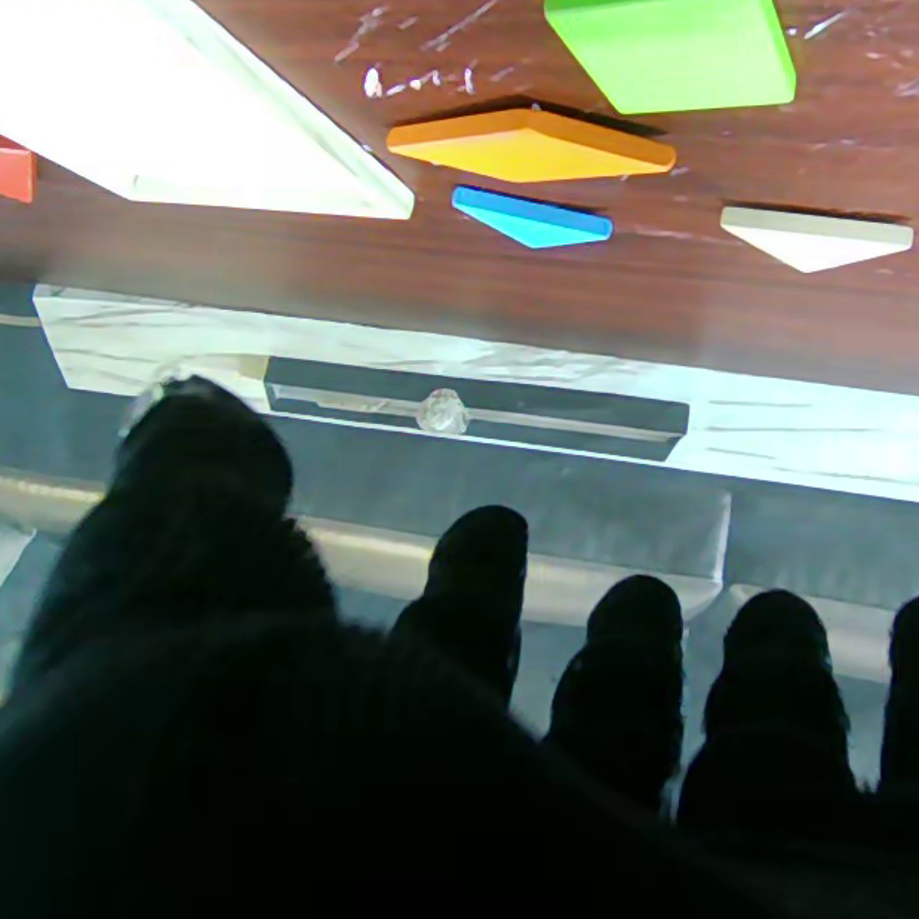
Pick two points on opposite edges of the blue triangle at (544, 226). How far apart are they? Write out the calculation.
Actual size ~ 6.0 cm
Edges: (454, 207), (602, 239)
Size in the image = sqrt((602 - 454)**2 + (239 - 207)**2) = 151 px
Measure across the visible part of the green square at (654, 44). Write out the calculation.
Actual size ~ 4.8 cm
Edges: (576, 54), (780, 28)
Size in the image = sqrt((780 - 576)**2 + (54 - 28)**2) = 206 px
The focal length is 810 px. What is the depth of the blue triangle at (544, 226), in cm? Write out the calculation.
Distance = focal length * actual size / size in the image = 810 * 6.0 / 151 = 32.2 cm
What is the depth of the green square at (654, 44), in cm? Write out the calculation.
Distance = focal length * actual size / size in the image = 810 * 4.8 / 206 = 18.9 cm
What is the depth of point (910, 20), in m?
0.18
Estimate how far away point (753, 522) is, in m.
0.62
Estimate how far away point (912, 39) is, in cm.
18.7
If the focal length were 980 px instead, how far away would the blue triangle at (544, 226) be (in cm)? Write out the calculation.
Distance = focal length * actual size / size in the image = 980 * 6.0 / 151 = 38.9 cm
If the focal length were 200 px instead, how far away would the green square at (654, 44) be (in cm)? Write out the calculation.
Distance = focal length * actual size / size in the image = 200 * 4.8 / 206 = 4.7 cm
